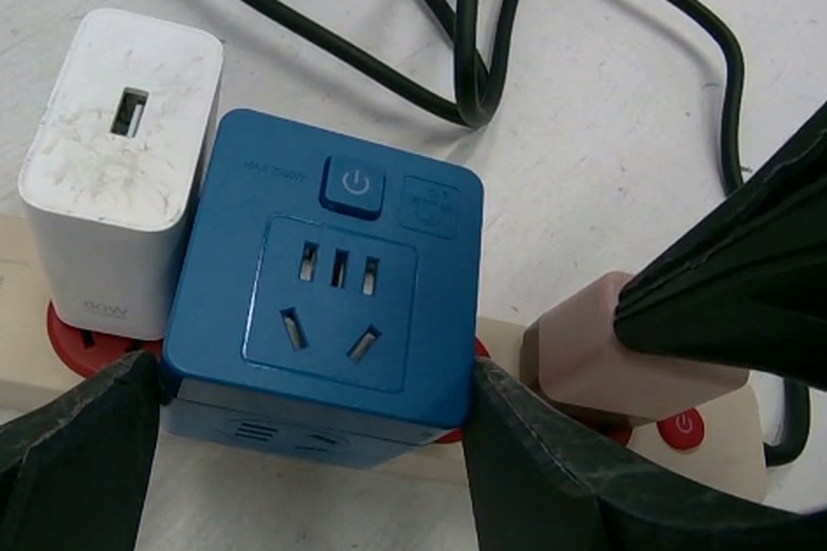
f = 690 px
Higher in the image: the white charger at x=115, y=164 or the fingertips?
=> the white charger at x=115, y=164
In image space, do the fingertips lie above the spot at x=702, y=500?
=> yep
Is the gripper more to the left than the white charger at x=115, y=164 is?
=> nope
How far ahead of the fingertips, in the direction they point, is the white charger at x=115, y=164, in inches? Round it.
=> 1in
